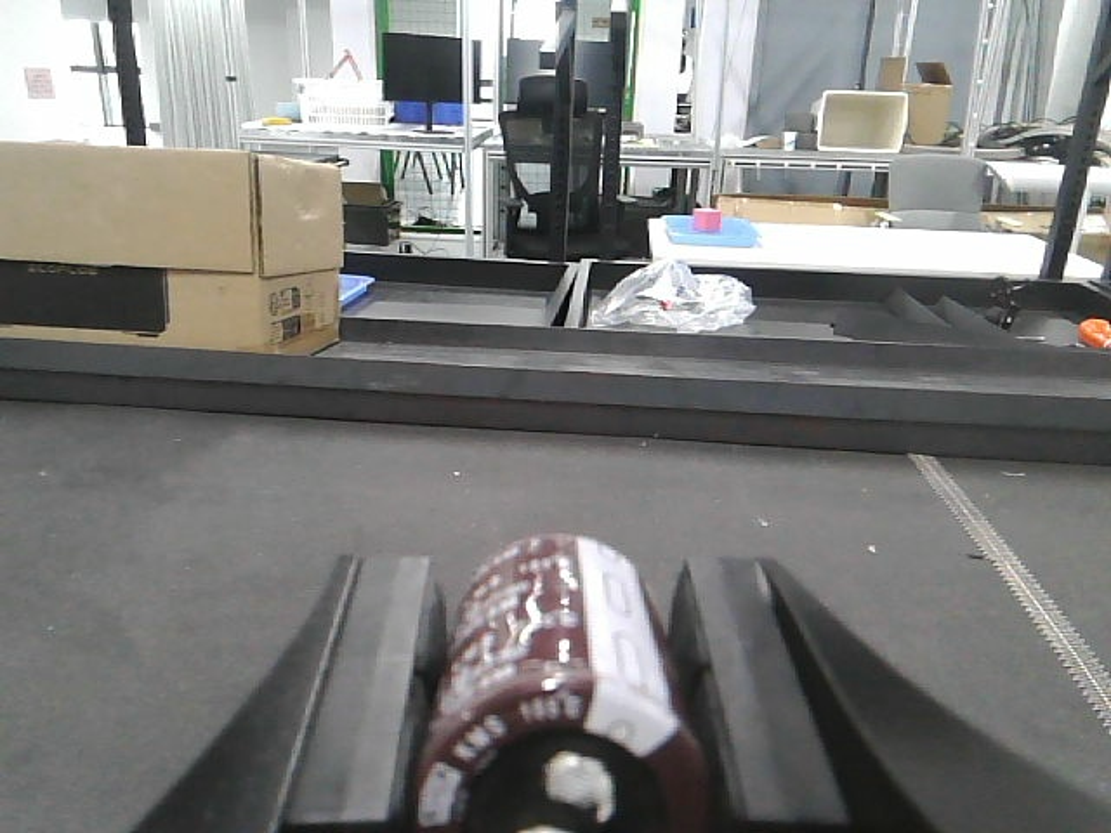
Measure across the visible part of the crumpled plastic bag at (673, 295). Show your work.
Actual span ≈ 25.7 cm
Edge pixels: (609, 291), (751, 300)
Span in the image = √((751 − 609)² + (300 − 291)²) = 142 px
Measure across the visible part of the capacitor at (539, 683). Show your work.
Actual span ≈ 2.5 cm
Edge pixels: (438, 683), (674, 683)
Span in the image = 674 − 438 = 236 px
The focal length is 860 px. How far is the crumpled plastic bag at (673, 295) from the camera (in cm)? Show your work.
Depth = focal length × actual span / span in the image = 860 × 25.7 / 142 = 155.6 cm
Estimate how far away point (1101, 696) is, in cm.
57.4
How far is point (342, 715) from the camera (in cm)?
8.4
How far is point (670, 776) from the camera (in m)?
0.082
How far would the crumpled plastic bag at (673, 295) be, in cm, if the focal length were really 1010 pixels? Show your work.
Depth = focal length × actual span / span in the image = 1010 × 25.7 / 142 = 182.8 cm
